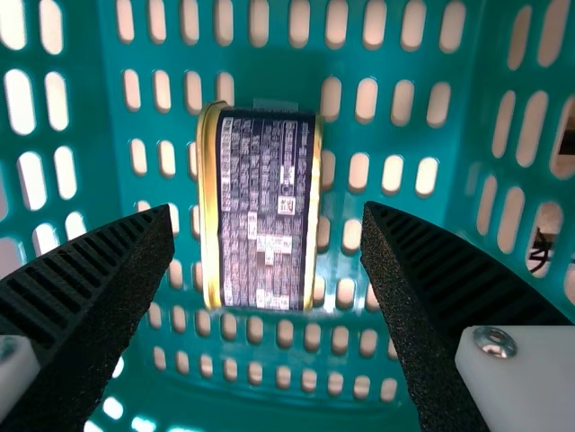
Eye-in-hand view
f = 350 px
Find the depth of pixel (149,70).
About 0.192 metres.

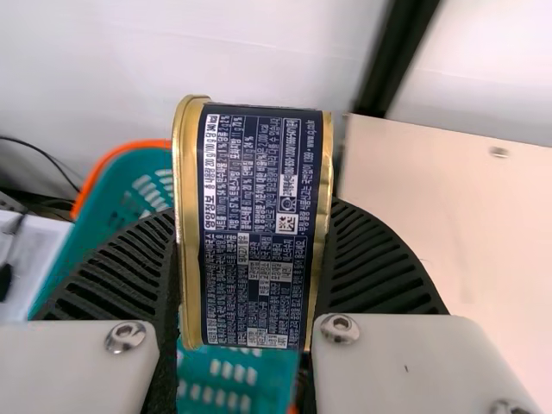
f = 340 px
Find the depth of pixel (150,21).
About 0.394 metres.

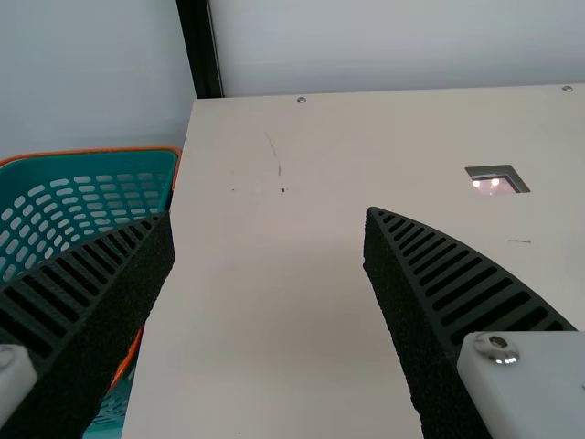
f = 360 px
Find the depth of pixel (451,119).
About 0.520 metres.

